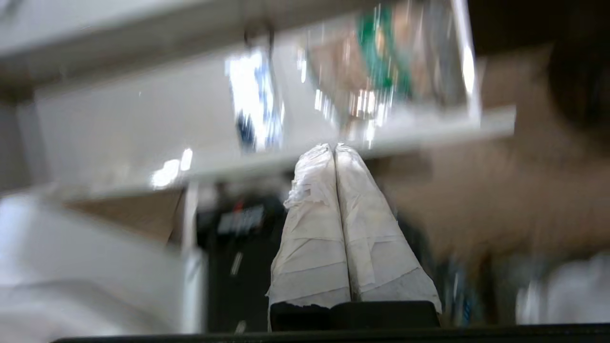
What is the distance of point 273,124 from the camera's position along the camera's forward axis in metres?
0.631

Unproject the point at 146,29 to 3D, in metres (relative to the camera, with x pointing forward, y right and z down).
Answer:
(0.521, -0.275, -0.246)

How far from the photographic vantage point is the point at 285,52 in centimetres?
65.4

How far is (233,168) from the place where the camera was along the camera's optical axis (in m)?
0.532

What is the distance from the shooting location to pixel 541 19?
0.920 meters

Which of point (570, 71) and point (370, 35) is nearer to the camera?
point (370, 35)

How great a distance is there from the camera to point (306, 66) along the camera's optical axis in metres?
0.650

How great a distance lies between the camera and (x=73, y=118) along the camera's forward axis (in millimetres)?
764

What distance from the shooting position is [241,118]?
643 mm

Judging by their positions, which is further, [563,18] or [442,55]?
[563,18]

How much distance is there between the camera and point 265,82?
625mm

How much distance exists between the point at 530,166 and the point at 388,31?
0.718 meters

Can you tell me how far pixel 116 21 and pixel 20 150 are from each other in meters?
0.510

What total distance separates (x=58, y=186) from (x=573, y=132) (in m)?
1.484

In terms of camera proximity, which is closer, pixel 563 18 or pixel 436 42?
pixel 436 42

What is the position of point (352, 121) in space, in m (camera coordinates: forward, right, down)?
(0.630, 0.092, -0.105)

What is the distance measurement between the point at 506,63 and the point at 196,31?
90.6 centimetres

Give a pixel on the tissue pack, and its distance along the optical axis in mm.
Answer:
[255, 95], 631 mm
